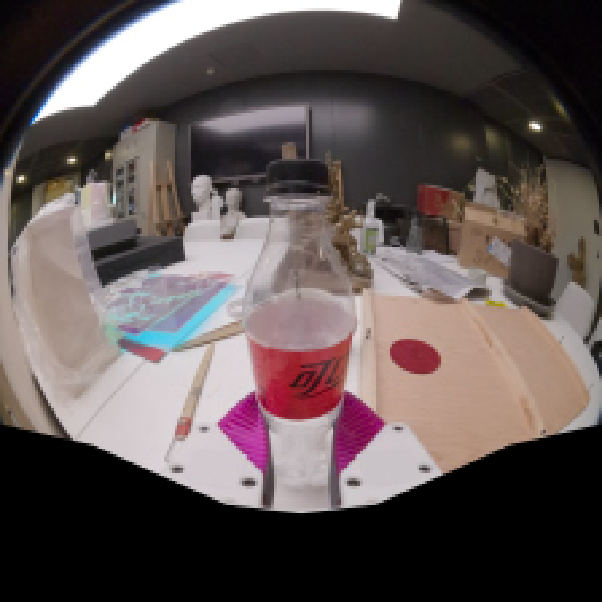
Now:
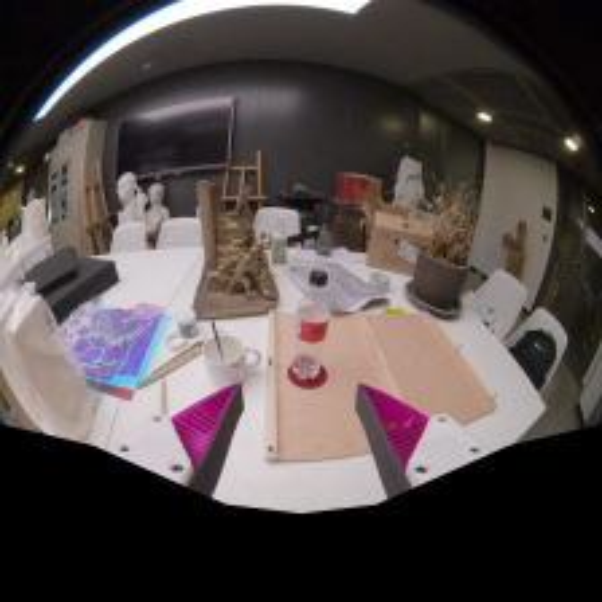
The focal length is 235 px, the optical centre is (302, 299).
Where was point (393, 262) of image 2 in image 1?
[485, 261]
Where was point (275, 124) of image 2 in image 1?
[351, 135]
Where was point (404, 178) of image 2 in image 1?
[481, 191]
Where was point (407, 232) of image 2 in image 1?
[497, 228]
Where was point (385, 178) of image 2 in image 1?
[464, 191]
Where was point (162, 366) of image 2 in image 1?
[214, 331]
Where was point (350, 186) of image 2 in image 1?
[431, 198]
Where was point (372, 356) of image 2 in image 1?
[486, 343]
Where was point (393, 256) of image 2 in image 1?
[485, 255]
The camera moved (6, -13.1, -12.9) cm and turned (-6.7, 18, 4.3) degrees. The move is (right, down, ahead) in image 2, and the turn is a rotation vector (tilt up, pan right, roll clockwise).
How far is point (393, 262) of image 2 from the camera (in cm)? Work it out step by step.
Match in image 1: (485, 261)
Lens distortion: too large to triangulate
Estimated depth ≈ 107.7 cm
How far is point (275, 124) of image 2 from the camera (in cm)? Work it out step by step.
Match in image 1: (351, 135)
Lens distortion: too large to triangulate
Estimated depth ≈ 201.6 cm
